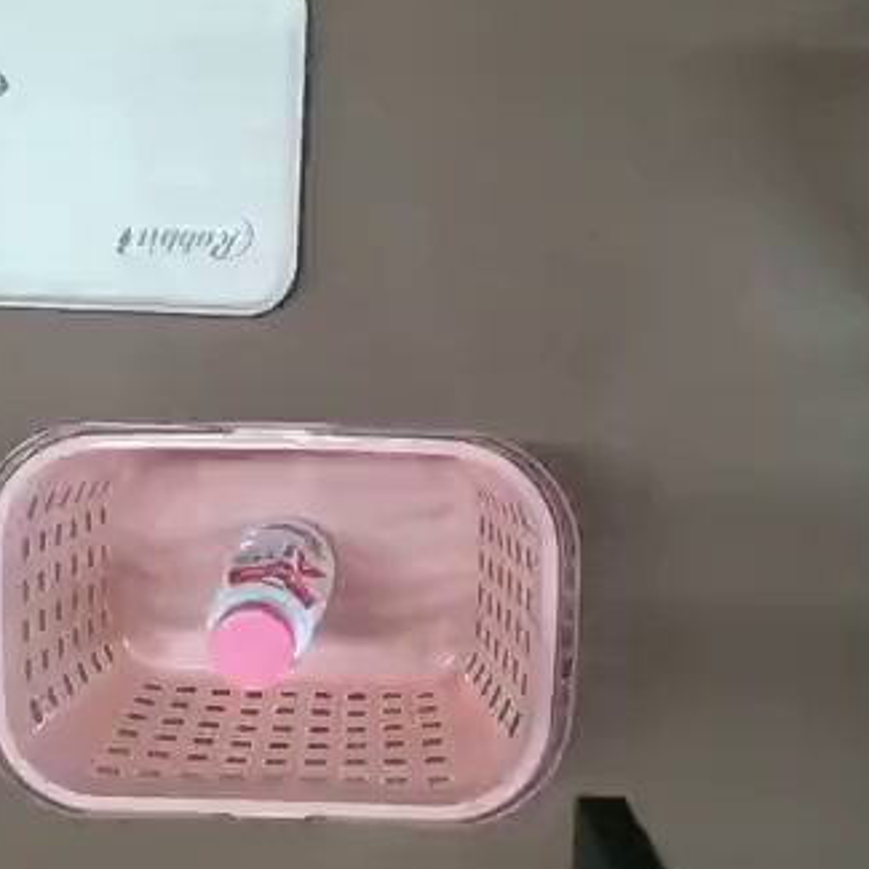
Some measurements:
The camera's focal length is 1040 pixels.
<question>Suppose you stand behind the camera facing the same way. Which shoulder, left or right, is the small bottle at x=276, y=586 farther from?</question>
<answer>Right.</answer>
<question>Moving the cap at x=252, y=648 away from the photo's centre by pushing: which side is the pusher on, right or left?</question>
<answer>Right.</answer>
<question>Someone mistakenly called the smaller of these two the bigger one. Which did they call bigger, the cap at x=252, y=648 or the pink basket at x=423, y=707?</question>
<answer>The cap.</answer>
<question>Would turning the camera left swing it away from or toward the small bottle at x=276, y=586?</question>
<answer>Toward.</answer>
